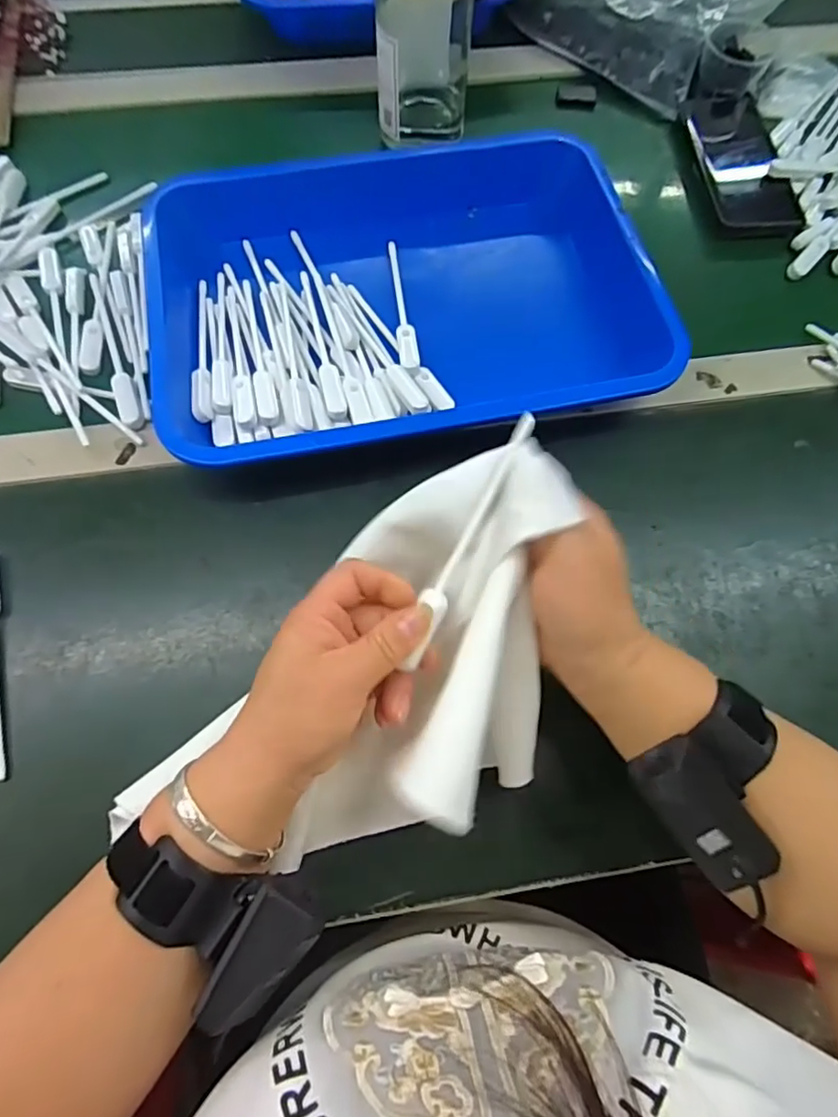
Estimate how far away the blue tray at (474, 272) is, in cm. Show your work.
Edge pixels: (149, 379), (669, 292)
Physical size: about 40.0 cm
Apparent size = sqrt((669 - 149)^2 + (379 - 292)^2) = 527 px
Focal length: about 580 px
Distance from the camera = focal length * physical size / apparent size = 580 * 40.0 / 527 = 44.0 cm
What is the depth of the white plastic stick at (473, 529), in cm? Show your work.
Edge pixels: (528, 413), (401, 668)
Physical size: about 14.5 cm
Apparent size = sqrt((528 - 401)^2 + (668 - 413)^2) = 285 px
Distance from the camera = focal length * physical size / apparent size = 580 * 14.5 / 285 = 29.5 cm
